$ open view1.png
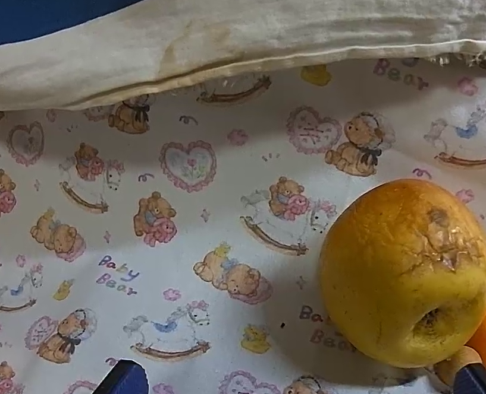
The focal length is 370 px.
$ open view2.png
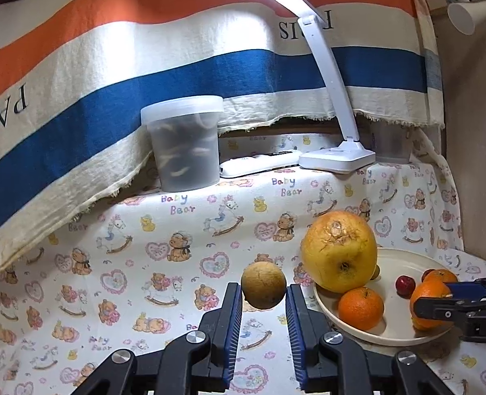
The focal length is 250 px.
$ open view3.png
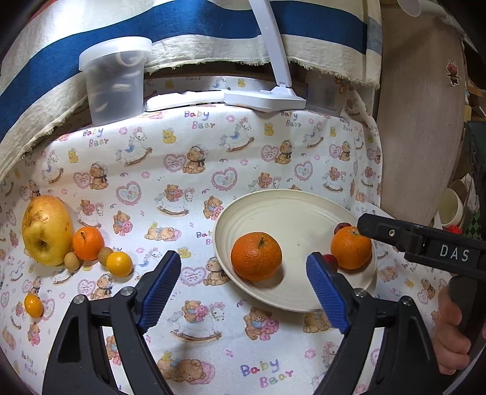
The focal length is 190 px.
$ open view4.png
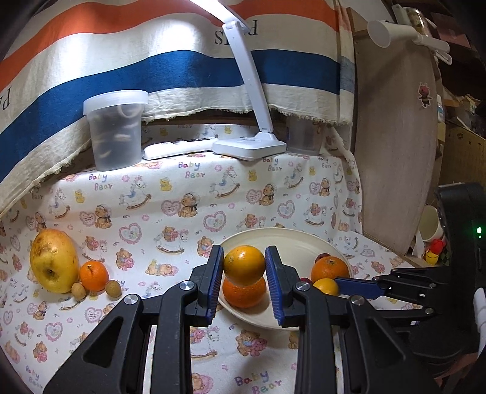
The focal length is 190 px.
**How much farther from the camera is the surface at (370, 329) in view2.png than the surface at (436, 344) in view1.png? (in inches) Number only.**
2.6

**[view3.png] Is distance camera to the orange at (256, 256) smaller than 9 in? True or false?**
True

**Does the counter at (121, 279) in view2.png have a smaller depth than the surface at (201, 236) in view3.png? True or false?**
False

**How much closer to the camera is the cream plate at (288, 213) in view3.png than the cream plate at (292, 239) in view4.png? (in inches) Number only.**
1.8

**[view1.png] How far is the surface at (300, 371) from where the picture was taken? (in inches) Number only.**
6.5

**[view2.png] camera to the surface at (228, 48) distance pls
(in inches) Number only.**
11.4

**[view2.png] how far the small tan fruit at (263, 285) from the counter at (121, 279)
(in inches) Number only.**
9.2

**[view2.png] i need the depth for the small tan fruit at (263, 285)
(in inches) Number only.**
4.4

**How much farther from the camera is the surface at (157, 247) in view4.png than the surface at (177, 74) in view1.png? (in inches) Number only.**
4.6

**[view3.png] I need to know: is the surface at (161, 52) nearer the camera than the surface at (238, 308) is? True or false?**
False

